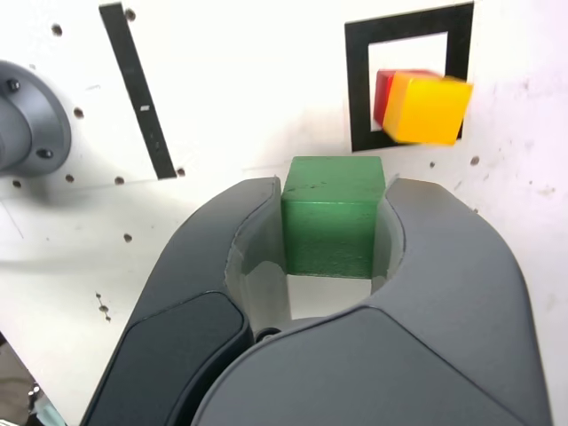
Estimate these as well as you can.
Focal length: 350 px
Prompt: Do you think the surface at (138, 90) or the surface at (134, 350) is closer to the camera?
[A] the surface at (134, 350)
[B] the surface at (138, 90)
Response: A

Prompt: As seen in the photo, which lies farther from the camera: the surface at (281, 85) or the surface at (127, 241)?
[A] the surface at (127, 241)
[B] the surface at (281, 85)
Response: A

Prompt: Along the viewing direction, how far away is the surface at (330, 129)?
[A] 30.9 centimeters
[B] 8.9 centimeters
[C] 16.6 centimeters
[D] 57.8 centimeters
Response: A

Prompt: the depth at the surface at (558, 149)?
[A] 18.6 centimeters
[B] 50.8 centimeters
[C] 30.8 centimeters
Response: C

